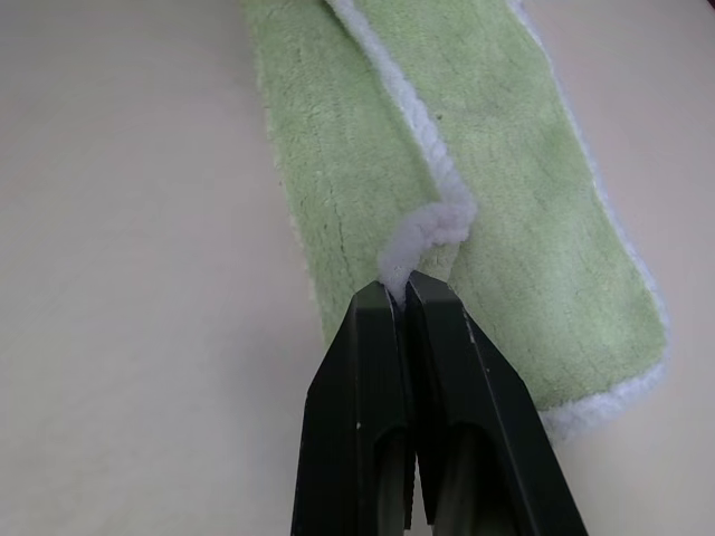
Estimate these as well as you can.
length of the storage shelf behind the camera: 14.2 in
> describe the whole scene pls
A light green cloth with fuzzy white trim lies folded over on a plain, pale surface. Two black gripper fingers come in from the bottom of the frame and hold a bit of the trim. The rest of the surface is mostly empty, apart from a dark patch in the top right corner.
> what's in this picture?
A black gripper is pinching the white edge of a folded green cloth on a pale surface.
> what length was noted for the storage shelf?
14.2 in
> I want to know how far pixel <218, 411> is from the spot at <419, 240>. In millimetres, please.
73mm.
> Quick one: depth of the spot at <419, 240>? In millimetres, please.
96mm.
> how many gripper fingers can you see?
two
